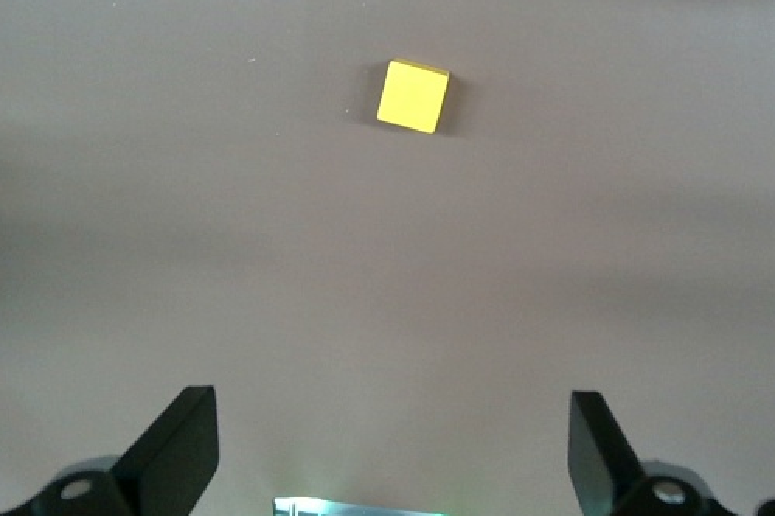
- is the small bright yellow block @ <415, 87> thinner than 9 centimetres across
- Yes.
